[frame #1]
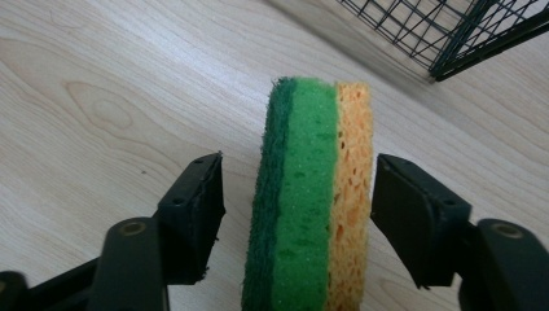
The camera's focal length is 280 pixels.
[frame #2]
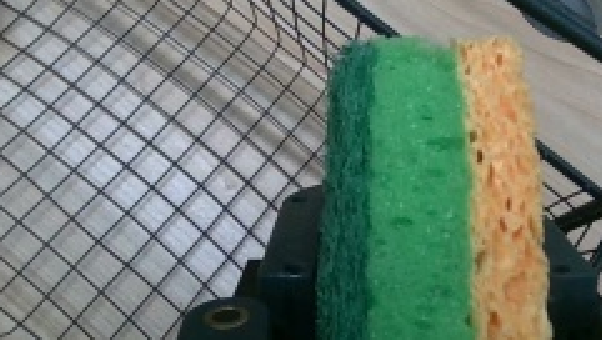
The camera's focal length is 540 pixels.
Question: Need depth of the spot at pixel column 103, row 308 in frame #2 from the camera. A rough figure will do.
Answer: approximately 19 cm

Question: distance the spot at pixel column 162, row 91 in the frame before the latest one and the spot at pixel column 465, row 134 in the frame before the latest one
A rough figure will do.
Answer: approximately 18 cm

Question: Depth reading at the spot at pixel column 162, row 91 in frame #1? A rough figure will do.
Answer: approximately 17 cm

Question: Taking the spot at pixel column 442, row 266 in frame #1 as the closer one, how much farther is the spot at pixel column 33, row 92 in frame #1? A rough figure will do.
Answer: approximately 9 cm

